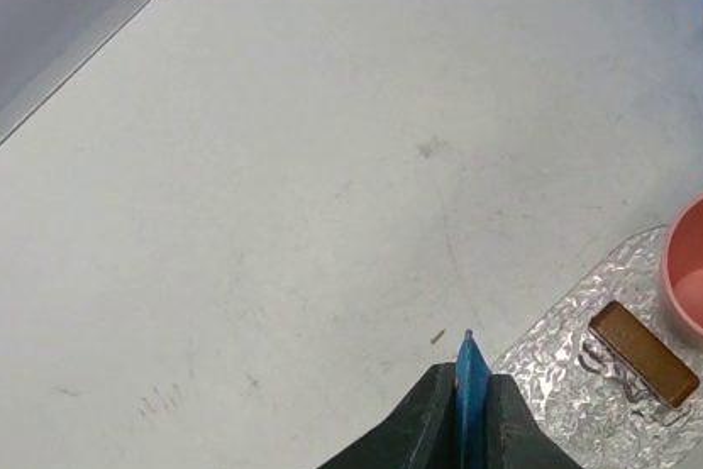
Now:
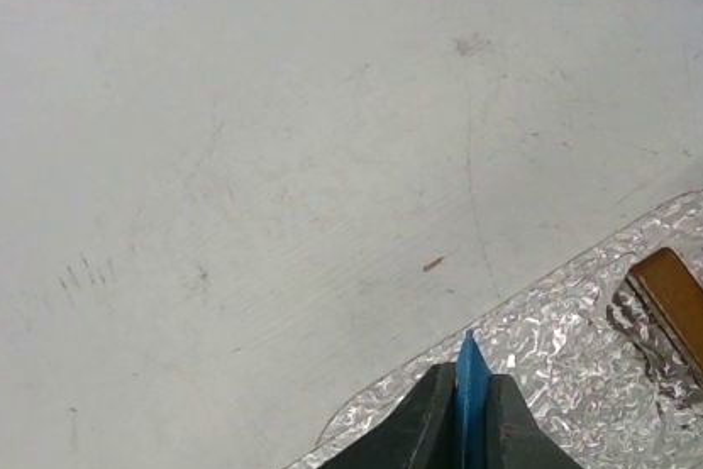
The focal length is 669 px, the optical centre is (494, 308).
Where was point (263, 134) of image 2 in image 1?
[277, 256]
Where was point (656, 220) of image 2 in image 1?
[611, 265]
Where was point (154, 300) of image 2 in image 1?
[219, 411]
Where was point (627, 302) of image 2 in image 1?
[593, 348]
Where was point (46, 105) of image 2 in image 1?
[96, 267]
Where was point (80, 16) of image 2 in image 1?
[107, 187]
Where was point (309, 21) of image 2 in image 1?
[295, 153]
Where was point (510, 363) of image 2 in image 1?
hidden
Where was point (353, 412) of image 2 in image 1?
out of view
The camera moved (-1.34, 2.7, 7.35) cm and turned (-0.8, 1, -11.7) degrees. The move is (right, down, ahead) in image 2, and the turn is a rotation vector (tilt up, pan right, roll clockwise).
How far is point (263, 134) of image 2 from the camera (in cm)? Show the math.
Match in image 1: (277, 256)
Lens distortion: small
With the camera's turn undone = (277, 256) rotated by (0.8, -1, 11.7) degrees = (280, 202)
Parallax in y = 202 - 134 = 68 px
Pixels from centre = 202 - 308 = -106 px
Depth = (focal length * move down - pixels from centre * move ahead) / parallax = (669 * 2.7 - (-106) * 7.35) / 68 = (1806.3 - (-779.1)) / 68 = 2585.4 / 68 = 38.0 cm
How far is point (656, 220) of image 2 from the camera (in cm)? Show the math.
Match in image 1: (611, 265)
Lens distortion: small
With the camera's turn undone = (611, 265) rotated by (0.8, -1, 11.7) degrees = (606, 279)
Parallax in y = 279 - 220 = 59 px
Pixels from centre = 279 - 308 = -29 px
Depth = (focal length * move down - pixels from centre * move ahead) / parallax = (669 * 2.7 - (-29) * 7.35) / 59 = (1806.3 - (-213.15)) / 59 = 2019.45 / 59 = 34.2 cm
